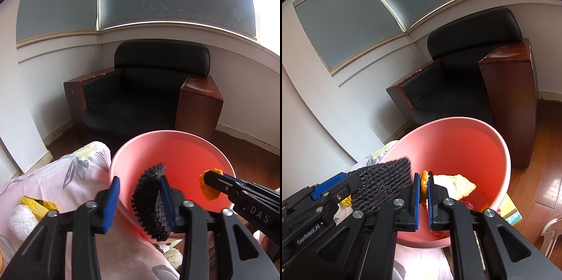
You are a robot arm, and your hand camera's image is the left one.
Tell me how far into the scene the floral-sheeted table at pixel (59, 179) sits, measured from the camera. Tell me briefly. Answer: Somewhere near 22.3cm.
Could you estimate how far the pink bin at pixel (171, 148) is from the camera? Tell me briefly. Answer: 30.3cm.
Along the viewing direction, how far away is the surface at (45, 210)? Answer in a sentence. Answer: That's 15.2cm.
What's the depth of the surface at (222, 86) in this frame? Tell me briefly. Answer: Around 94.5cm.
Is the surface at (118, 172) more in the foreground than the surface at (144, 90)? Reply YES or NO. Answer: YES
